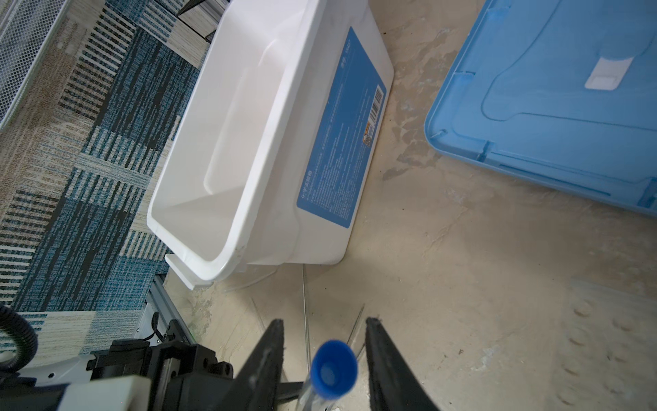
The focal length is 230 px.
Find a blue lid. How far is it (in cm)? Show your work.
Location: (334, 369)
Edges: (311, 365), (356, 375)
Size in the image = sqrt((356 - 311)**2 + (375 - 365)**2) = 46 px
True size ~ 1.6 cm
Distance from the camera = focal length * true size / size in the image = 230 * 1.6 / 46 = 8.0 cm
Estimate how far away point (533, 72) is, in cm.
22.2
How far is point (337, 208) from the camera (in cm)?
26.5
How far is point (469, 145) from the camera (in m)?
0.241
